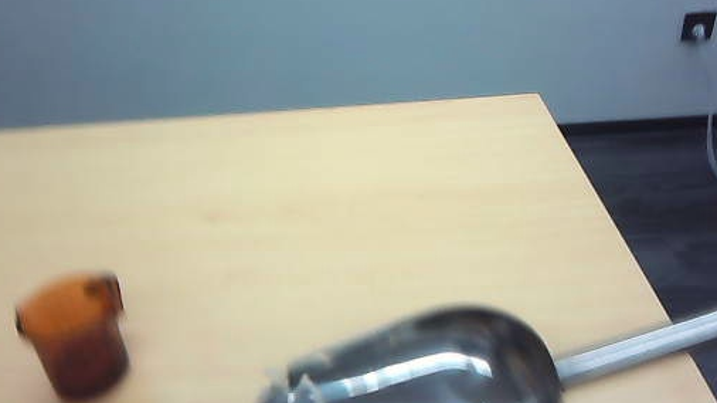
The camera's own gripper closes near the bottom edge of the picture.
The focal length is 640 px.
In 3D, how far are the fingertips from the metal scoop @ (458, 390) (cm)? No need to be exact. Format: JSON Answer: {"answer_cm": 31}
